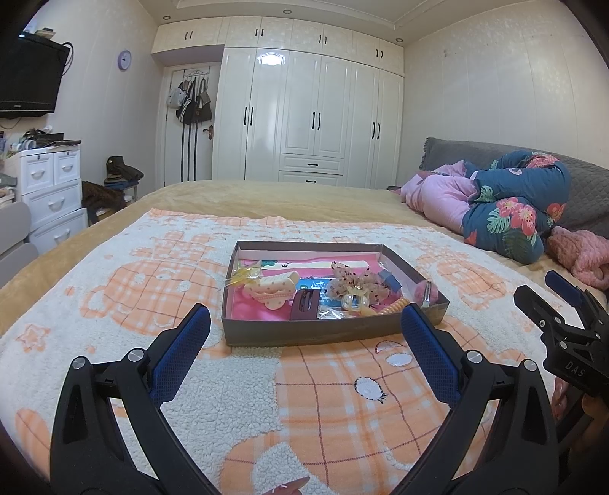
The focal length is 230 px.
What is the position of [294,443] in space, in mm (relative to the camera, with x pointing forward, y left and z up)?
(131, 7, -154)

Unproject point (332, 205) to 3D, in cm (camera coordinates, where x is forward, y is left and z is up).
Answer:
(105.6, -12.6, 16.8)

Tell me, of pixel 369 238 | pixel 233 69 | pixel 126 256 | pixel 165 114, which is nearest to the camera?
pixel 126 256

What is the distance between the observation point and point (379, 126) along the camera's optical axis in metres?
2.688

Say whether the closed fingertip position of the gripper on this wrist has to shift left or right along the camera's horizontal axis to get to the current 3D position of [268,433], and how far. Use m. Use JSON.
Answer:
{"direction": "left", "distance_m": 0.028}

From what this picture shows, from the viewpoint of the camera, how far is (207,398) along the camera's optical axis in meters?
0.159

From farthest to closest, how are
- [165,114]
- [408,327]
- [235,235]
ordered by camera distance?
[165,114] → [235,235] → [408,327]

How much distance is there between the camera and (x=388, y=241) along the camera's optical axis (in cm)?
60.6

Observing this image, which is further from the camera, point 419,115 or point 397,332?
point 419,115

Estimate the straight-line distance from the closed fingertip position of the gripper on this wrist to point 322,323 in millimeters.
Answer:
123

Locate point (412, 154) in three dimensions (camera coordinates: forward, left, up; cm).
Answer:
(257.1, -135.8, 111.0)

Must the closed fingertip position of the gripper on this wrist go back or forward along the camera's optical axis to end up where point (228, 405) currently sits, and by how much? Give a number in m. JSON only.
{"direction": "forward", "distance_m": 0.027}

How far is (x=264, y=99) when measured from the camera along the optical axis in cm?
234.8

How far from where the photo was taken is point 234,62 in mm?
2085

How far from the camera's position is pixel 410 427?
0.460 feet

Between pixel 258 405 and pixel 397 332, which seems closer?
pixel 258 405

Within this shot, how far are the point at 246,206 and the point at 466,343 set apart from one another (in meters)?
0.822

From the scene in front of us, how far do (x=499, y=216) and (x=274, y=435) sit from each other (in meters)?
0.863

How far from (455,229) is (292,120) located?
2302 millimetres

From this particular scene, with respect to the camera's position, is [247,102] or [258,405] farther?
[247,102]

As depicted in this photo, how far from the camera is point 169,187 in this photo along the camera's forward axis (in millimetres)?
1232

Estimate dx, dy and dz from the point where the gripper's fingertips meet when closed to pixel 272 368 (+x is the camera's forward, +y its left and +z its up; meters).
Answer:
(0.079, 0.031, -0.091)

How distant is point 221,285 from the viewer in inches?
13.66

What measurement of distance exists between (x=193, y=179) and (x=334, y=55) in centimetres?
254.9

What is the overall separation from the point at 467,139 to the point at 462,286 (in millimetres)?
2071

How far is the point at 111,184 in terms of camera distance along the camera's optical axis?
1600 mm

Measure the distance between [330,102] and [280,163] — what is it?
3.251 feet
